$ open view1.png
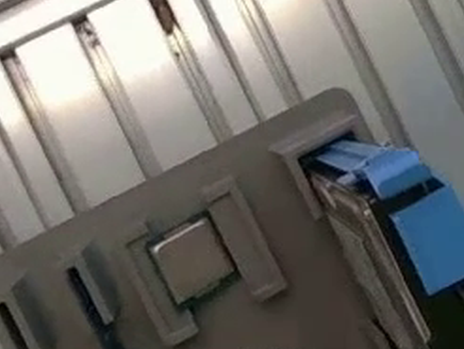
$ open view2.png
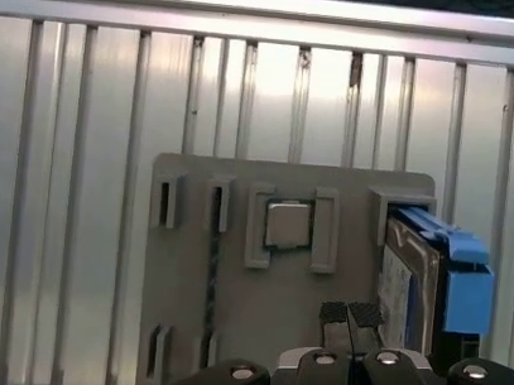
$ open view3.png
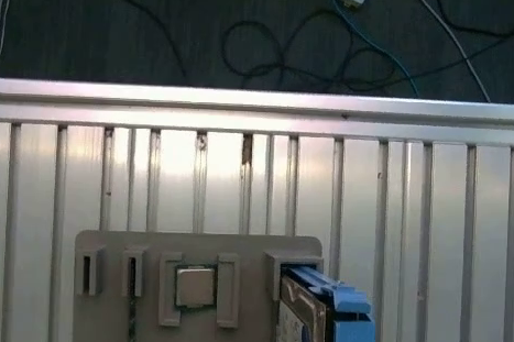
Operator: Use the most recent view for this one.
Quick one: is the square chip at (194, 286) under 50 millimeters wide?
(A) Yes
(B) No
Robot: A
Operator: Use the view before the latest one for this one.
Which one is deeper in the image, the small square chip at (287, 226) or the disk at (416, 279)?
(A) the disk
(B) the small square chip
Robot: B
